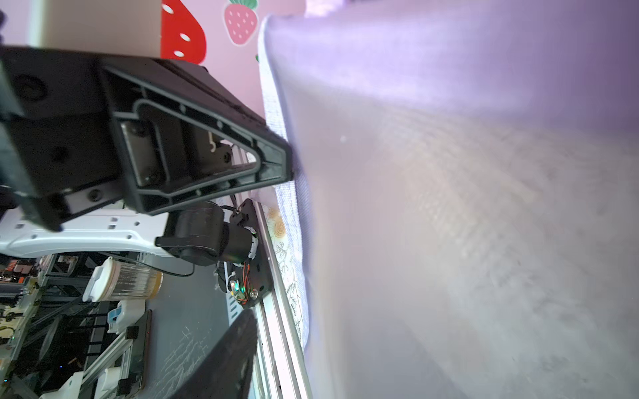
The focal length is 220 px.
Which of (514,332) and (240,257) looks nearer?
(514,332)

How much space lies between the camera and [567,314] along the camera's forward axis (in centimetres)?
17.6

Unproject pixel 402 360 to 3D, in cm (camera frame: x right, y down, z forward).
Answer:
(2.8, 4.9, 7.1)

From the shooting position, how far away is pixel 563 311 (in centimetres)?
17.8

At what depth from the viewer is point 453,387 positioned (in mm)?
201

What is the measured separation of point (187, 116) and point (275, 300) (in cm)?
32.5

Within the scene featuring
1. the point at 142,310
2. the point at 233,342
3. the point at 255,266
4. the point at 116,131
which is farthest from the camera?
the point at 142,310

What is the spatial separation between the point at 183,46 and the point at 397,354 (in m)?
0.559

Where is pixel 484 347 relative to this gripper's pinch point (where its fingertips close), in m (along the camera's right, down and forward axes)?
(0.149, 0.075, 0.103)

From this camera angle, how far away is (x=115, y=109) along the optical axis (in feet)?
0.299

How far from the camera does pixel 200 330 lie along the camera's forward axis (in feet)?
1.443

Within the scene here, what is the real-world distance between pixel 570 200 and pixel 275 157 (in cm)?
26.1

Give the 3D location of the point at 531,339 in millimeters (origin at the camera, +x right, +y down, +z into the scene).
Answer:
(177, 110, 183)

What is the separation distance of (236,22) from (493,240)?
54.0 centimetres

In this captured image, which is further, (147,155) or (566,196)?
(566,196)

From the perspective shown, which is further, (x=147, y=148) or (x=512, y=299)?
(x=512, y=299)

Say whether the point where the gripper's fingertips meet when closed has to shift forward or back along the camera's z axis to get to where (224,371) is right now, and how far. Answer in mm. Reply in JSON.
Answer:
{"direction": "back", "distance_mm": 30}

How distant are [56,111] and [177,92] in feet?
0.136

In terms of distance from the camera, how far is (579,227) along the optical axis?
0.187 metres

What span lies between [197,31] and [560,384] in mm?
647

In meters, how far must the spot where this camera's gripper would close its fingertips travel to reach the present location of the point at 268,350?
0.299

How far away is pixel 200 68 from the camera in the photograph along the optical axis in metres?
0.121

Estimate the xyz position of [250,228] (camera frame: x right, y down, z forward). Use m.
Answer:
(-0.125, 0.058, 0.428)

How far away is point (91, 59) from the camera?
0.085 meters

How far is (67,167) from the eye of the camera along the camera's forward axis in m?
0.090

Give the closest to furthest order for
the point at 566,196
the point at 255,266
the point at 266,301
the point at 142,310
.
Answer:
the point at 566,196
the point at 266,301
the point at 255,266
the point at 142,310

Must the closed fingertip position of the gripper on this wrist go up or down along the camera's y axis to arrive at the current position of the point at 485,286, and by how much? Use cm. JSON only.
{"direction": "down", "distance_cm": 3.0}
